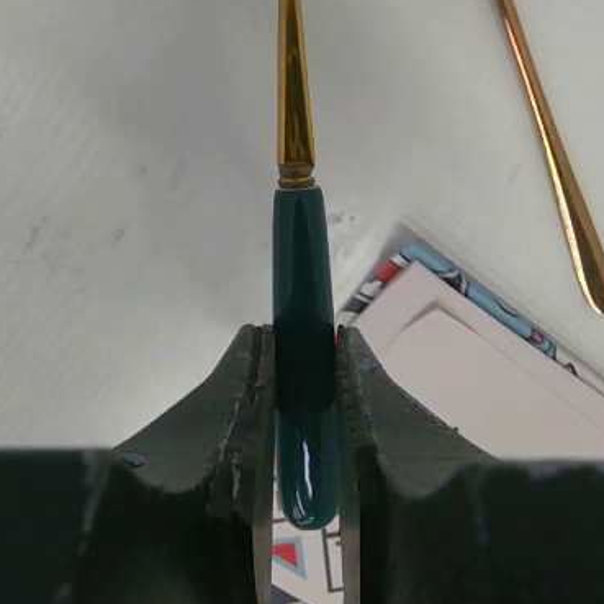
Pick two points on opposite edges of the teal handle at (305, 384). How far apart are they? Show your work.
Physical span ~ 7.8 cm
Opposite edges: (301, 190), (309, 529)
Apparent span = sqrt((309 - 301)**2 + (529 - 190)**2) = 339 px
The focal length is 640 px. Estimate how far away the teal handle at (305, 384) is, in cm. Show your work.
Depth = focal length * physical span / apparent span = 640 * 7.8 / 339 = 14.7 cm
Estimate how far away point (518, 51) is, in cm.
19.7
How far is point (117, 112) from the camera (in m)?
0.192
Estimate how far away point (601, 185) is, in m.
0.214
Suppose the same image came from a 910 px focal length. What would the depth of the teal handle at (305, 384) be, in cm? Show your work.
Depth = focal length * physical span / apparent span = 910 * 7.8 / 339 = 20.9 cm
